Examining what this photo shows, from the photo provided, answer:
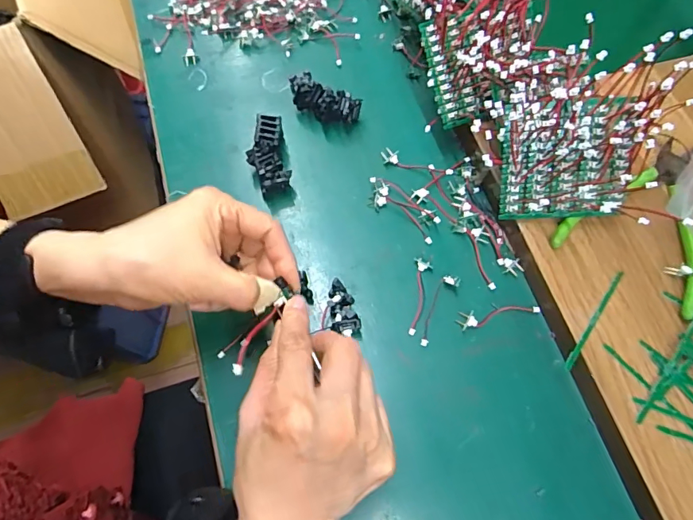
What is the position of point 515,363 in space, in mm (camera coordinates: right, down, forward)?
(123, 76, 331)

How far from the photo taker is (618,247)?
1.107ft

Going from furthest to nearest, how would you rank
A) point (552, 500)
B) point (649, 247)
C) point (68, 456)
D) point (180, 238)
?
point (68, 456), point (649, 247), point (552, 500), point (180, 238)

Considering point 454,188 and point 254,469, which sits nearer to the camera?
point 254,469

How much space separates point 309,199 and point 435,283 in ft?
0.42

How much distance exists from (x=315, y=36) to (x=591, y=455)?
42.9cm

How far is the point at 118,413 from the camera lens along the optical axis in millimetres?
455

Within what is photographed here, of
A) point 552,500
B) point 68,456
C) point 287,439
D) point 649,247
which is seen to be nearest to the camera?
point 287,439

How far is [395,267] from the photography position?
358mm

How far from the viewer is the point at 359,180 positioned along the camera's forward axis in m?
0.39

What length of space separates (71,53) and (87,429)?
438 millimetres

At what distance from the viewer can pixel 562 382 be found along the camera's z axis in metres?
0.33

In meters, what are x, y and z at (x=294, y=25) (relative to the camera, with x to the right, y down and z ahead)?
(-0.052, -0.232, 0.451)

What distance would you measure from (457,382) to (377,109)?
0.817ft

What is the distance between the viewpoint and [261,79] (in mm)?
435

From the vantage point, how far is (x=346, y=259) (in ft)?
1.19

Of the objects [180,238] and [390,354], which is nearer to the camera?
[180,238]

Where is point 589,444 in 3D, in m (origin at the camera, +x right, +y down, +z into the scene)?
(0.164, 0.125, 0.307)

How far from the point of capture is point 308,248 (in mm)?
365

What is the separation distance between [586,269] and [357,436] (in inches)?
8.52

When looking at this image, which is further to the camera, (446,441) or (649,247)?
(649,247)

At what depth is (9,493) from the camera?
0.23 metres

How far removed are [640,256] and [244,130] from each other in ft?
1.11
